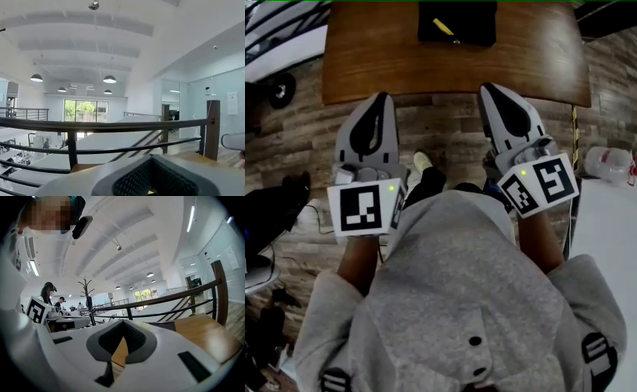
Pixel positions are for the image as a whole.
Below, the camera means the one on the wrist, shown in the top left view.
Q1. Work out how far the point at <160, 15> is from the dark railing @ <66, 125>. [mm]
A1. 3545 mm

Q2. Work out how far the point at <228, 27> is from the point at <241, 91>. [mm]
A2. 2305 mm

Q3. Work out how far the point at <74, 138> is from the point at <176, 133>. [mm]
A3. 4731 mm

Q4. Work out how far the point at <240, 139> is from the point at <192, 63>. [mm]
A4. 4541 mm

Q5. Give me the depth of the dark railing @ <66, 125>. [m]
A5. 0.826 m

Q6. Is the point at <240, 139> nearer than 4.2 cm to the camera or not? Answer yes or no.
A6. No

